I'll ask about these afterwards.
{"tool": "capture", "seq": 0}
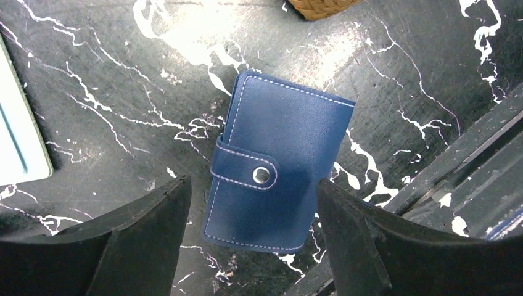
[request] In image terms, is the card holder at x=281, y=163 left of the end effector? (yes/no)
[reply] no
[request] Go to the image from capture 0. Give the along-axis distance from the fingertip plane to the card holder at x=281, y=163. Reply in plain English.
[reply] 0.010 m along the approach axis.
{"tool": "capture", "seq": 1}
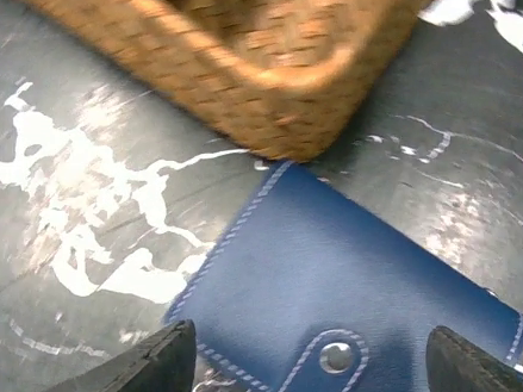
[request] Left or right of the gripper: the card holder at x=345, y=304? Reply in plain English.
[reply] I'd say right.
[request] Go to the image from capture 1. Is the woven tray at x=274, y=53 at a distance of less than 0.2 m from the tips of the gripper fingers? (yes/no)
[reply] yes
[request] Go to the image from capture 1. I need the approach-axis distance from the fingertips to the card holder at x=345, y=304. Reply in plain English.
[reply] Around 0.017 m forward.
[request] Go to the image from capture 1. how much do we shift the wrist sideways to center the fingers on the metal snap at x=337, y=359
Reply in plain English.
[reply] 0.009 m right, approximately.
